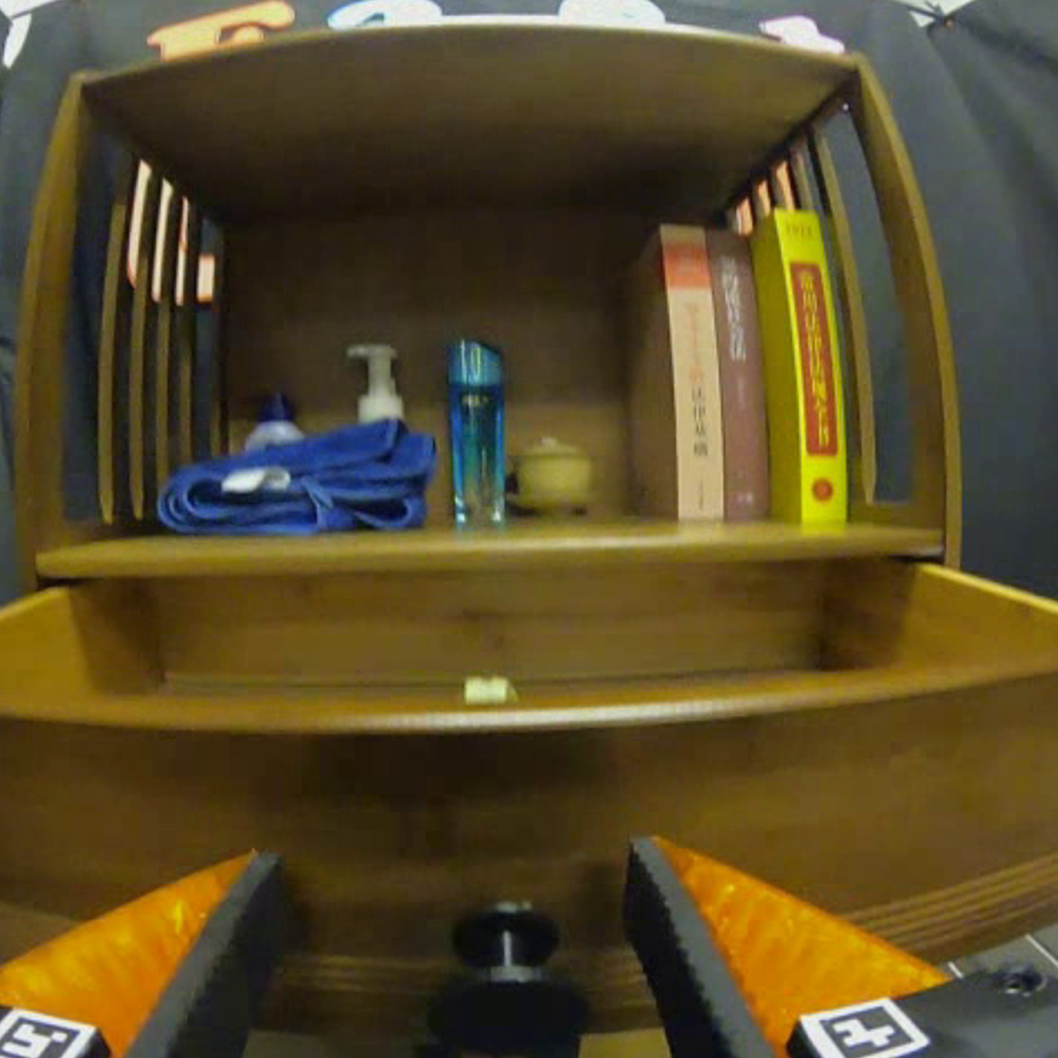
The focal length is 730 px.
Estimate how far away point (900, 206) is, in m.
0.345
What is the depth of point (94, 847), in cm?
16.2
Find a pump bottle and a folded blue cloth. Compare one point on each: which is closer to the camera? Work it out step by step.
Pump bottle: pixel (376, 385), depth ≈ 68.8 cm
Folded blue cloth: pixel (304, 483), depth ≈ 48.7 cm
Compare the depths: 48.7 < 68.8
Closer to the camera: folded blue cloth
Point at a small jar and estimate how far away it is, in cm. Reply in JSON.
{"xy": [554, 476], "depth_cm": 64.5}
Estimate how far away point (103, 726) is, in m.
0.156
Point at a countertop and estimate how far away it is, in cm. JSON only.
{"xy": [492, 543], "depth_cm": 40.1}
